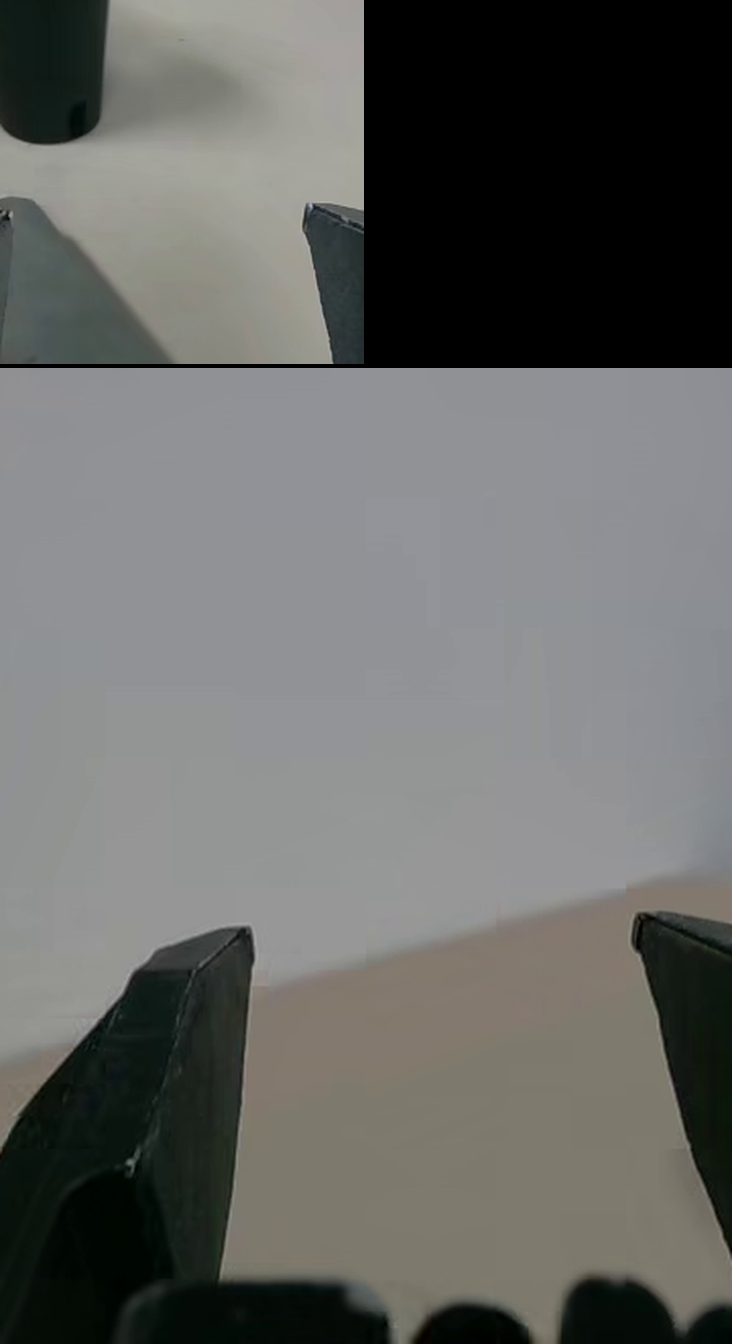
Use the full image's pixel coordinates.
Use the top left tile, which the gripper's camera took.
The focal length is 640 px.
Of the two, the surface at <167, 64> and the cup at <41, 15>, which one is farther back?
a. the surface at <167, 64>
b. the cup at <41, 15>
a. the surface at <167, 64>

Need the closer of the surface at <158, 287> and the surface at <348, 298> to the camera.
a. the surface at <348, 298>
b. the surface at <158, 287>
a. the surface at <348, 298>

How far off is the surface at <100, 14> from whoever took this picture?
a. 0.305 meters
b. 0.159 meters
a. 0.305 meters

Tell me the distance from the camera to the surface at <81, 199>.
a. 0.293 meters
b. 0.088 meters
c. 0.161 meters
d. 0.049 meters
a. 0.293 meters

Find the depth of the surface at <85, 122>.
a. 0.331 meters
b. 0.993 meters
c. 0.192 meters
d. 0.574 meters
a. 0.331 meters

